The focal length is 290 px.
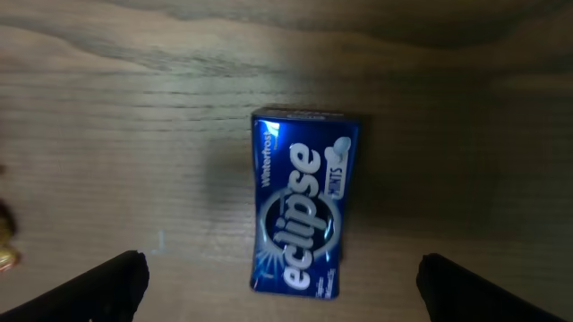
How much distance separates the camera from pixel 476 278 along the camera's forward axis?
76 mm

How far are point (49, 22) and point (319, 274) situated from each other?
149 mm

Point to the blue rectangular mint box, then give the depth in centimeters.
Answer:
(303,213), 11.2 centimeters

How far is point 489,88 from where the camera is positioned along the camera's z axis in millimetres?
115

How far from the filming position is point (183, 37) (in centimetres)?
11.6

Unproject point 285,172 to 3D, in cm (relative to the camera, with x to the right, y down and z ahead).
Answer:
(0.0, 0.3, 10.7)

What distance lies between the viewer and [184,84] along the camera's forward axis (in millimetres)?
121

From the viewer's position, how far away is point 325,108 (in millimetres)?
121

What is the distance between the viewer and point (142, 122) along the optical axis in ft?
0.417

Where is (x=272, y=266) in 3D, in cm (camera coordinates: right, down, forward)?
(-0.5, 4.2, 11.9)

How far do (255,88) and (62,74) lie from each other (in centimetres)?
8.3

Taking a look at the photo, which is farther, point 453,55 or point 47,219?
point 47,219

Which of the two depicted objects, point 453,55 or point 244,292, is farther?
point 244,292

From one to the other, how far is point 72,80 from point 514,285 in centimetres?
22.2

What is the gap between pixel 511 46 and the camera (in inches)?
4.34

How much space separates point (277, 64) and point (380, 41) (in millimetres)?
40

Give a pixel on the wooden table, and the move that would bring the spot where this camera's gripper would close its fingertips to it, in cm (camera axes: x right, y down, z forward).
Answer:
(134,134), offset (-6.7, -4.3, 2.9)

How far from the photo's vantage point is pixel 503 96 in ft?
0.379
